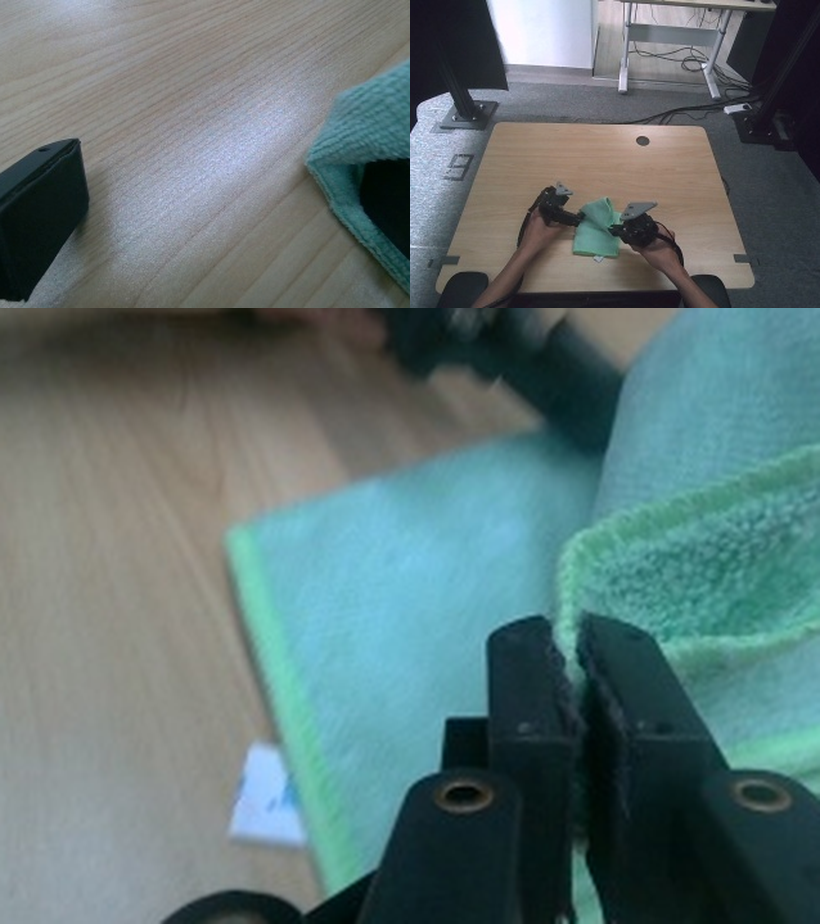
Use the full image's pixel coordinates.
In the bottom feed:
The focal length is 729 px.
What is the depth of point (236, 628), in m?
0.19
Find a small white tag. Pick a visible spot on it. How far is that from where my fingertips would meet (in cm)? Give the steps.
Where the fingertips would meet: at (557, 691), depth: about 11.2 cm
Small white tag: at (269, 798), depth: about 16.5 cm
Ahead = object depth - fingertip depth = 16.5 - 11.2 = 5.3 cm
Right of the fingertips: about -6.1 cm
Down from the fingertips: about 2.8 cm
Straight-line distance = sqrt(ahead^2 + right^2 + down^2) = sqrt(5.3^2 + (-6.1)^2 + 2.8^2) = 8.6 cm
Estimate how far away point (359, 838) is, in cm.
16.0
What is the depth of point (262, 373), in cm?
23.6
